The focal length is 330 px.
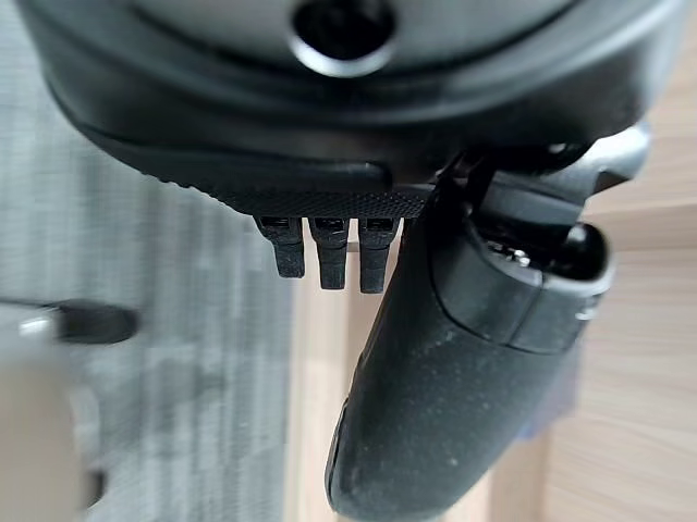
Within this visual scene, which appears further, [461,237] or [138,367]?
[138,367]

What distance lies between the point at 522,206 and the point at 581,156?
0.011 metres

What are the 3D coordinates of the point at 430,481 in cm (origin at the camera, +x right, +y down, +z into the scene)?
(1.4, 4.7, 7.5)

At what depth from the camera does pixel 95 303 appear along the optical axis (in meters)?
0.512

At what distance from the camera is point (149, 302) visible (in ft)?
1.837

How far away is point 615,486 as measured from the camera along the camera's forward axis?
1.769 ft

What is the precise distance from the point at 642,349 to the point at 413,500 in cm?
60.6

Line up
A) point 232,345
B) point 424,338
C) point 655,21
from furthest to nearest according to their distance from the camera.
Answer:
point 232,345, point 424,338, point 655,21

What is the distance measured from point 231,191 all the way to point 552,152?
65 millimetres

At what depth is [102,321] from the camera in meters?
0.508

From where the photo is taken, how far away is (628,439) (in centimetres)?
52.7

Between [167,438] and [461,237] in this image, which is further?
[167,438]

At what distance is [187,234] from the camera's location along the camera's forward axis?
0.589 metres

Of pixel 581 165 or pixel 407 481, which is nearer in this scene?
pixel 581 165

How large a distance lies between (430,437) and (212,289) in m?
0.630

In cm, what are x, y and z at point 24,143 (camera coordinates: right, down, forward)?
(-46.7, -17.9, 44.4)

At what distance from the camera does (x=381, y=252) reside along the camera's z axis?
14.9 cm

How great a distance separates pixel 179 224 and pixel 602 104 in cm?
64.8

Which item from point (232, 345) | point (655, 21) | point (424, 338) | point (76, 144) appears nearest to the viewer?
point (655, 21)

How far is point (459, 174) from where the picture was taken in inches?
2.48

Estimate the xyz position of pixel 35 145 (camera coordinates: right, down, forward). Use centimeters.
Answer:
(-45.9, -17.9, 45.2)

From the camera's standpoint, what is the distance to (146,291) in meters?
0.556

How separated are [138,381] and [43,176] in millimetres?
339
